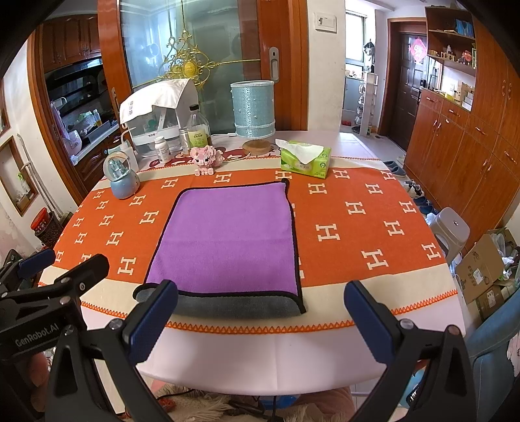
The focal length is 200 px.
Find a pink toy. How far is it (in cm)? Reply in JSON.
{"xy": [206, 157], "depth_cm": 55.3}
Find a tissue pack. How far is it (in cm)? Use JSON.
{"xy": [317, 169], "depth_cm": 51.5}
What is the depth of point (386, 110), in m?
2.354
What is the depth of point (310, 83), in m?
0.658
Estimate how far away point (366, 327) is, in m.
0.081
